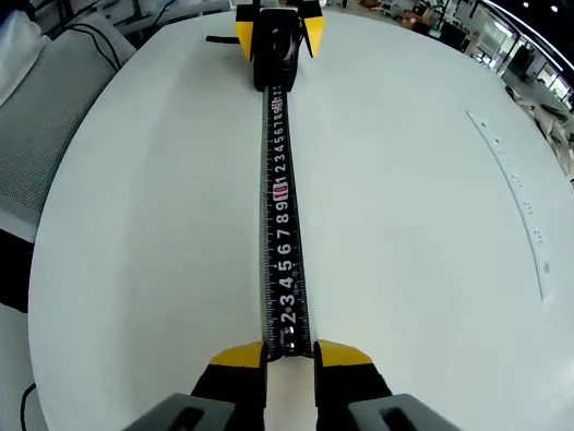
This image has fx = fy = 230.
**Question:** quick q: the spot at pixel <176, 170> farther from cam than the spot at pixel <414, 312>?
**Answer:** yes

**Question:** How far is the case at <274, 38> from where the picture was taken? Roughly is fine. Tell me briefly.
**Answer:** It's about 7 inches away.

**Question:** How far is the spot at pixel <462, 194> from me, looking through this camera? Roughly is fine. Tell me briefly.
**Answer:** Around 7 inches.

**Question:** the spot at pixel <105, 239> further from lens than the spot at pixel <105, 334>
**Answer:** yes

**Question:** Please give distance of the spot at pixel <462, 194> from the blade at <283, 215>. Roughly is fine. Tell me briefly.
**Answer:** Roughly 7 inches in a straight line.

**Question:** How far back from the lens is the blade at <283, 215>? Roughly is fine. Tell me briefly.
**Answer:** I'd say 6 inches.

